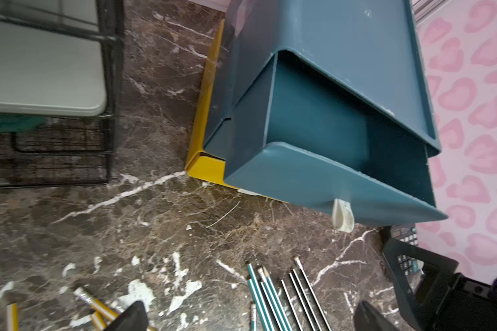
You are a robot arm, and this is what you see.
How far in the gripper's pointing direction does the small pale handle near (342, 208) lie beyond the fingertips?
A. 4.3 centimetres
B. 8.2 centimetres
B
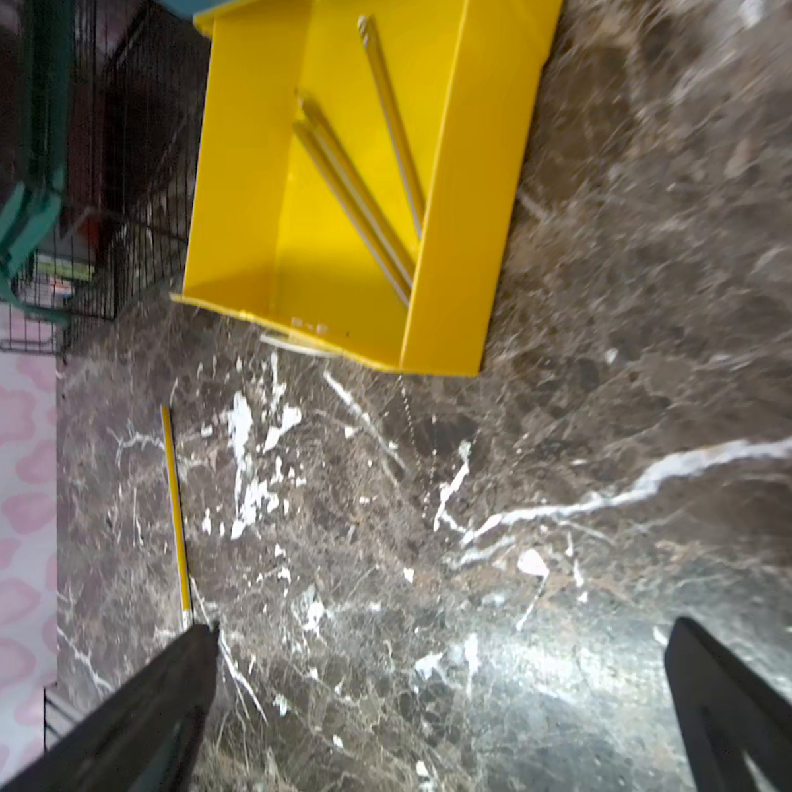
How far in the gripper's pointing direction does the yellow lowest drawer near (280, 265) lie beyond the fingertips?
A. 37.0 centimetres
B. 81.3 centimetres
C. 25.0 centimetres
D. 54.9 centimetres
C
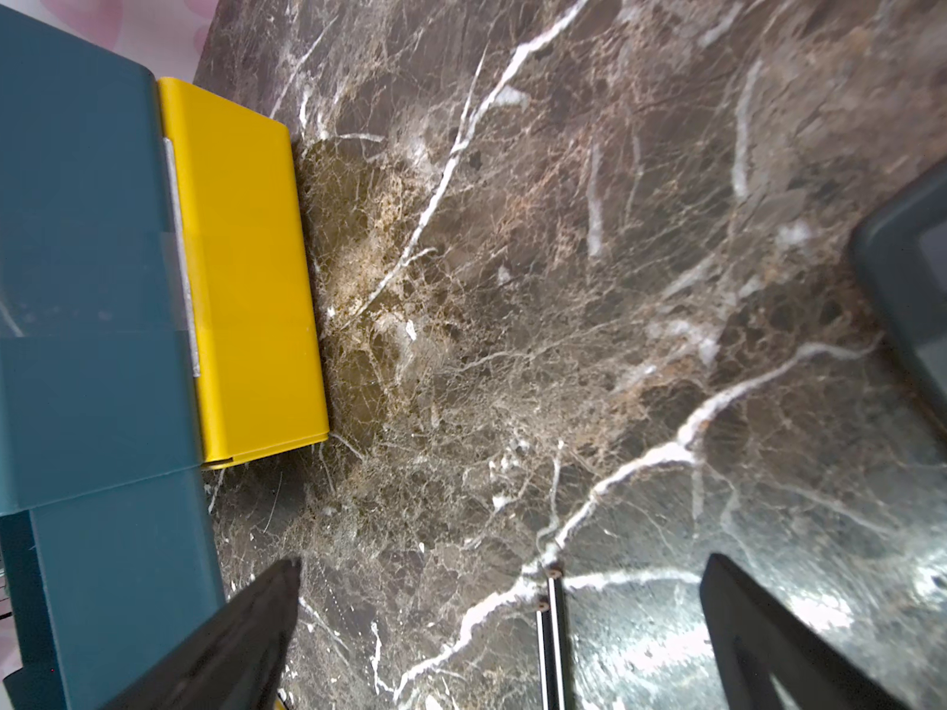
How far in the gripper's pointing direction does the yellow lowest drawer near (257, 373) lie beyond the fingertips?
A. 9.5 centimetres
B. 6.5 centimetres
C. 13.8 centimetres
C
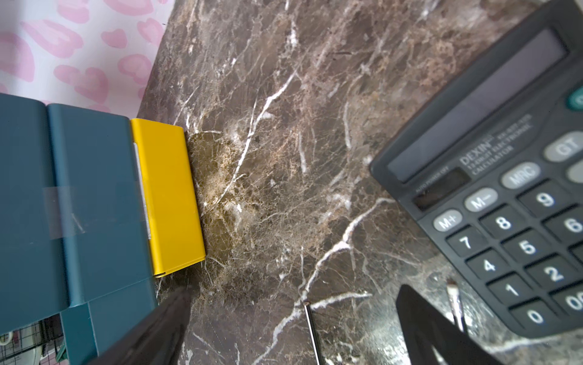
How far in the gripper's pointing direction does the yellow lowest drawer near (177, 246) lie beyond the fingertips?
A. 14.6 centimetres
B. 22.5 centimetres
A
